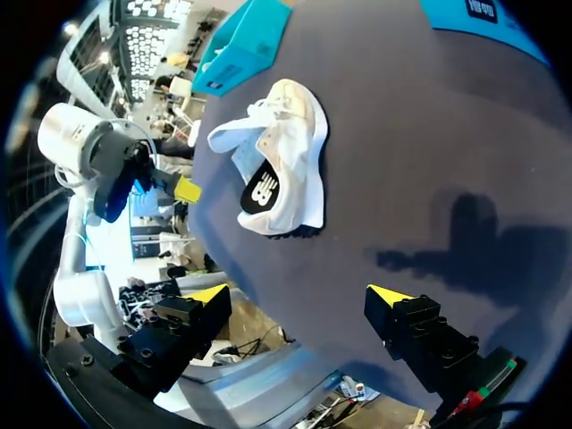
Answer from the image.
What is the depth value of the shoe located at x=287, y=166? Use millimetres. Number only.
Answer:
236
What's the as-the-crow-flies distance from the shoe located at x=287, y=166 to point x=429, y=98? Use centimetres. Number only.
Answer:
22.3
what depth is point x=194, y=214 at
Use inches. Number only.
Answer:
31.5
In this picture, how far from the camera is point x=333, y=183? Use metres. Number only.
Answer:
0.284
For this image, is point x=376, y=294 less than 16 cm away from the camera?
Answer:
Yes
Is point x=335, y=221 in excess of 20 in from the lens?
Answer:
No
